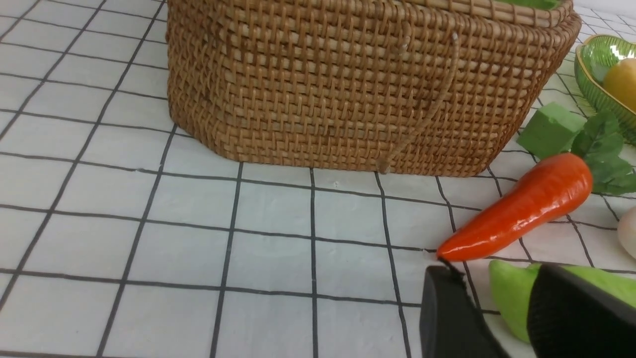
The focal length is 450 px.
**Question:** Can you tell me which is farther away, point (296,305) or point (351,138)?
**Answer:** point (351,138)

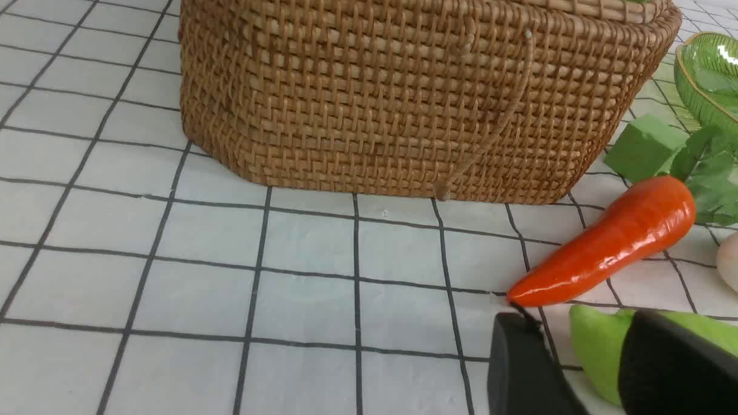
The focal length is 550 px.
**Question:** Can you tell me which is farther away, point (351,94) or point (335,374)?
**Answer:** point (351,94)

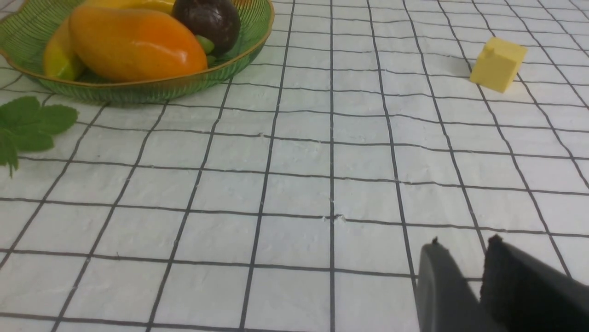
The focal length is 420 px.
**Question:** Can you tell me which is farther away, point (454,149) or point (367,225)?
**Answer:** point (454,149)

